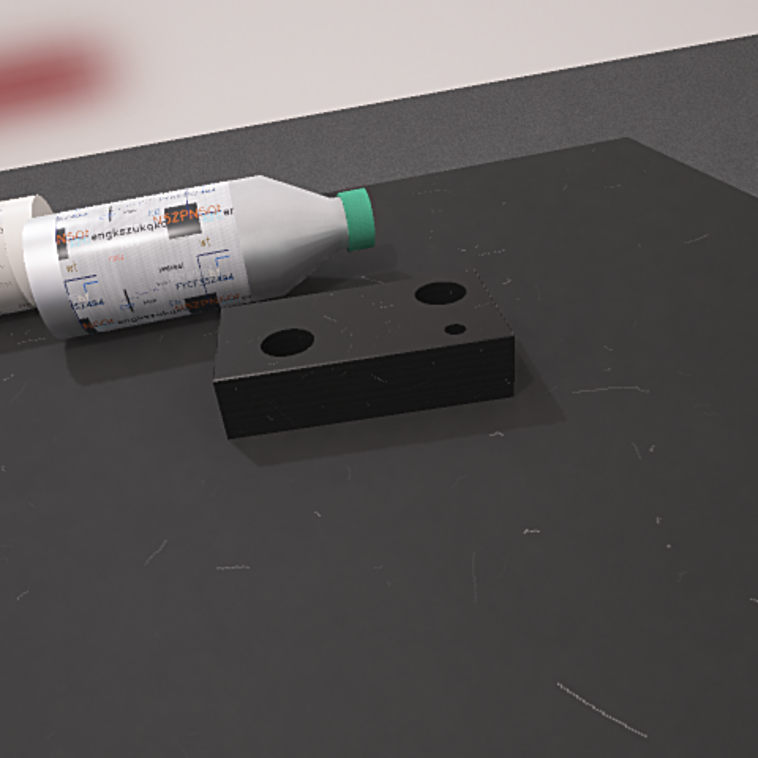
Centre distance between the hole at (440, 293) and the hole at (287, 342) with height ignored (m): 0.067
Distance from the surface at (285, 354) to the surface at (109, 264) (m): 0.100
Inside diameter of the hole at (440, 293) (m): 0.021
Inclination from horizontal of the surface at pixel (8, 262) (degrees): 76
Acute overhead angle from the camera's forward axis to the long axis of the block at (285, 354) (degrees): 86
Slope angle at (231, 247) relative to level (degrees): 72
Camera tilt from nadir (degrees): 57
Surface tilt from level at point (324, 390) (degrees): 90
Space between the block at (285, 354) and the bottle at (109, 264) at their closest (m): 0.033
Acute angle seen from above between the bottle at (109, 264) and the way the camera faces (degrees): 80
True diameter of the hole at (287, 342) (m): 0.021
